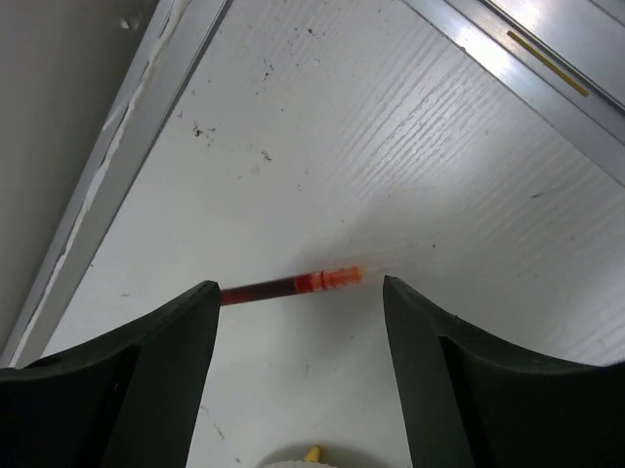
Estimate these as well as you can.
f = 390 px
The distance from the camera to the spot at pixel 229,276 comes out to 22.9 cm.
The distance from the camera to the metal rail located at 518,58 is 16.2 cm.
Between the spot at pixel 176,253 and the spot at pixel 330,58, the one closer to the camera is the spot at pixel 330,58.
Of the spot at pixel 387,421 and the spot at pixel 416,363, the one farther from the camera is the spot at pixel 387,421.
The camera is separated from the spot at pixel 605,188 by 14.8 cm.
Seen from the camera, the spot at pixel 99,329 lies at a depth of 28.9 cm.
